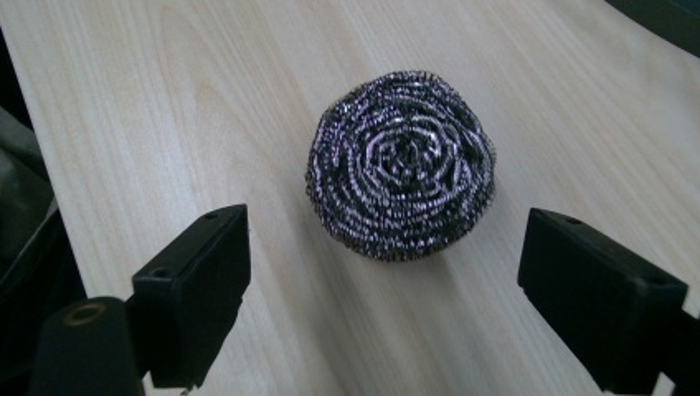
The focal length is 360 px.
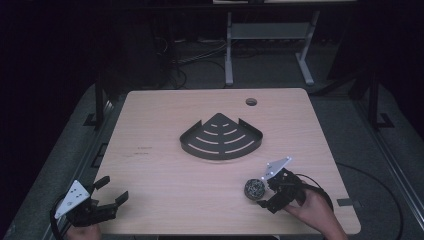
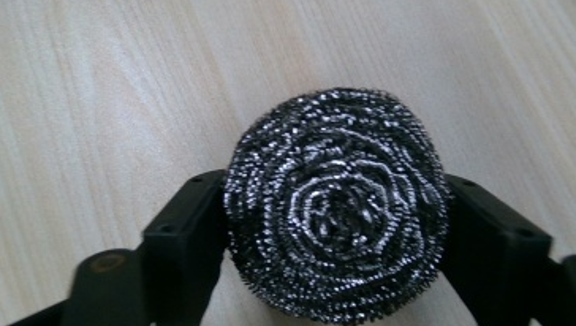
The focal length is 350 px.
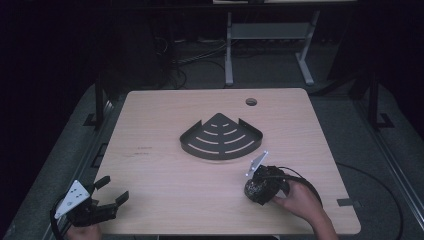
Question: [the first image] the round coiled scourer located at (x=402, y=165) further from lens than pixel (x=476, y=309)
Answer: no

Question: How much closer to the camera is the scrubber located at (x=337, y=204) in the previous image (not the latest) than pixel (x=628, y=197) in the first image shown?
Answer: 6.5 centimeters

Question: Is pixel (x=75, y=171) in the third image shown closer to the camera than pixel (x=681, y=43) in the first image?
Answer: yes

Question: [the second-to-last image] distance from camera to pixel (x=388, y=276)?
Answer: 7.7 centimeters

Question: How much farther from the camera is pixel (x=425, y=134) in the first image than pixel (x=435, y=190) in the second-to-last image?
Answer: 3.3 centimeters

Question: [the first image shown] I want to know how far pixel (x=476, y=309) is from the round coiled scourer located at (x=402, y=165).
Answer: 6.4 centimeters

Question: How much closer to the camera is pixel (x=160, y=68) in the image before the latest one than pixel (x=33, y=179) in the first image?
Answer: 11.7 centimeters

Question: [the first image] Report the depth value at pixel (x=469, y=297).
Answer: 13.2 centimeters

